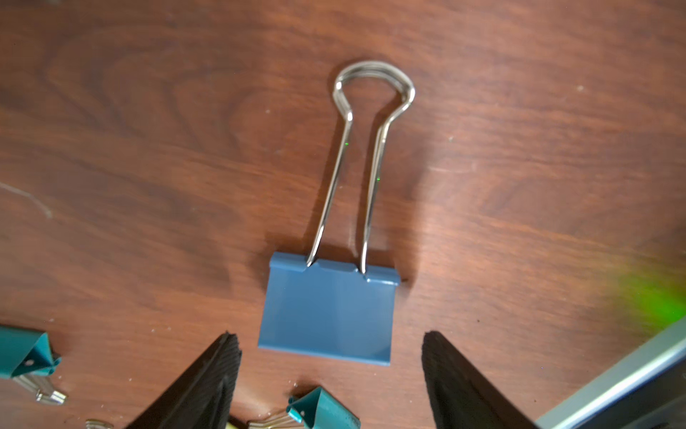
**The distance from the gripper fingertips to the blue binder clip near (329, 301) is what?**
0.8 inches

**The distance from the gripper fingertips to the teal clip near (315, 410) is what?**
3.1 inches

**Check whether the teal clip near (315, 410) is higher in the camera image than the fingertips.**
no

